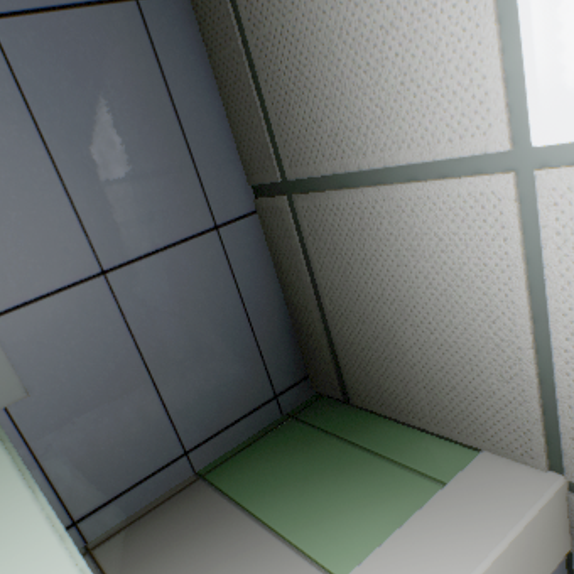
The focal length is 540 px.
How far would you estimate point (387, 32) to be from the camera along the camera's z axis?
4.96 feet

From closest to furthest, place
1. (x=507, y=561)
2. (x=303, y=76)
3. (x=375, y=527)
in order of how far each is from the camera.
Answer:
(x=507, y=561)
(x=375, y=527)
(x=303, y=76)

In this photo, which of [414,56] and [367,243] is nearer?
[414,56]

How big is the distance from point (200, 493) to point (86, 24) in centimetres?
172

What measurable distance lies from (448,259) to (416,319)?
292 mm

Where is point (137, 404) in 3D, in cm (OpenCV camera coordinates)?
(-58, 47, 211)

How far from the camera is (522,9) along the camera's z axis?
3.97 ft

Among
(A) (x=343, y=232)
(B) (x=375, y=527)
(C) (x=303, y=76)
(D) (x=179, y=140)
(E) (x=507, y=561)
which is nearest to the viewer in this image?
(E) (x=507, y=561)

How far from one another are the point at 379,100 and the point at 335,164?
299mm

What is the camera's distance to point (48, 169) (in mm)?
1911

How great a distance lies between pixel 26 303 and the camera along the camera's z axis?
6.18ft

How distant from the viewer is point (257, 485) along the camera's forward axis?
2053mm

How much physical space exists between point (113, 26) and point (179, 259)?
0.81 m

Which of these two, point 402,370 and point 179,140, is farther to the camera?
point 179,140

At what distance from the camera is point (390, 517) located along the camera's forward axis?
167 cm

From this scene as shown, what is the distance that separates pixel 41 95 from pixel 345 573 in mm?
1783

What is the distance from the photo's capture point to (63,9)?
75.7 inches

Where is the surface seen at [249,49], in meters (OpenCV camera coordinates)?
(-0.12, -0.80, 2.02)

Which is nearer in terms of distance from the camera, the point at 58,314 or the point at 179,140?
the point at 58,314

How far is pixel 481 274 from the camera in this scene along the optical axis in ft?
5.05

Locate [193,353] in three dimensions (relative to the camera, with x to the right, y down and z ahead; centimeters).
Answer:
(-38, 29, 224)

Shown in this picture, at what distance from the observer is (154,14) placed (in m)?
2.09

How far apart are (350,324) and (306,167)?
619 millimetres
